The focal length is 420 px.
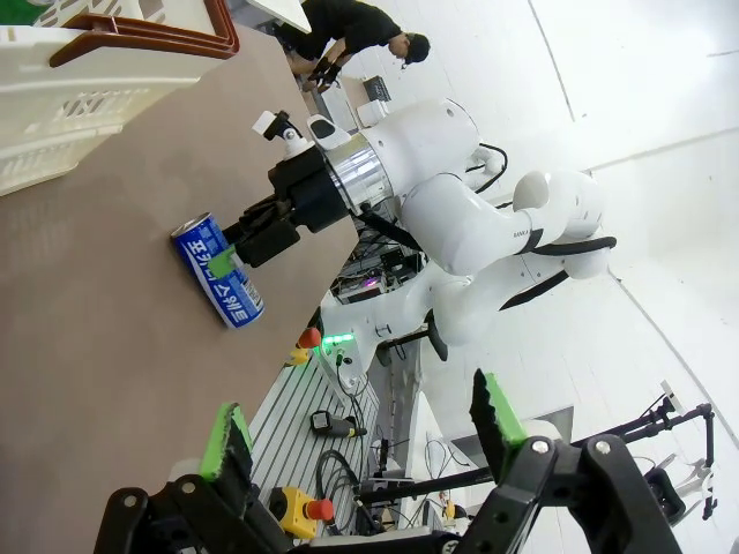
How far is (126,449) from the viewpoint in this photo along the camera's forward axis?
299mm

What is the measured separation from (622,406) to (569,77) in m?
3.245

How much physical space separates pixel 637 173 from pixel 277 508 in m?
4.835

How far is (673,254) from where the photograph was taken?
4.090 meters

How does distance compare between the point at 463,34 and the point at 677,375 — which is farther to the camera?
the point at 463,34

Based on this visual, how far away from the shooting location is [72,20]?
115 millimetres

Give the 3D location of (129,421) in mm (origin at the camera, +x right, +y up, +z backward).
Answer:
(-210, -122, -312)

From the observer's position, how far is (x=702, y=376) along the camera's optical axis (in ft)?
8.867

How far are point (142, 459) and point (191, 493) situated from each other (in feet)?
0.948

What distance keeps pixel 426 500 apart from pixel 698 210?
498.1cm

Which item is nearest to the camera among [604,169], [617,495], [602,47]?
[617,495]

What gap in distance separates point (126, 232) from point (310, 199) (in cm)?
20.1

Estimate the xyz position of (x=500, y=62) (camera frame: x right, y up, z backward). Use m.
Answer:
(1.343, 2.257, -3.722)

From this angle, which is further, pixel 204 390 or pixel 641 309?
pixel 641 309

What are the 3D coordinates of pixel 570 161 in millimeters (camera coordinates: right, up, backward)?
(2175, 1322, -4019)

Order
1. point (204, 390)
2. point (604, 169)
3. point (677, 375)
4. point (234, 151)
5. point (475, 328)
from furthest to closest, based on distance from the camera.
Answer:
point (604, 169) > point (677, 375) > point (475, 328) > point (234, 151) > point (204, 390)

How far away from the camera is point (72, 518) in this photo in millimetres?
221

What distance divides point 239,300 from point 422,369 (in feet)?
13.969

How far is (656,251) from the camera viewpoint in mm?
4238

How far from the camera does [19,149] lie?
0.590 ft

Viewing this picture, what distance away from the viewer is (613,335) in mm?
3636

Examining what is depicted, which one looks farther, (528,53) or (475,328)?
(528,53)

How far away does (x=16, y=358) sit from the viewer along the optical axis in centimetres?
22.4
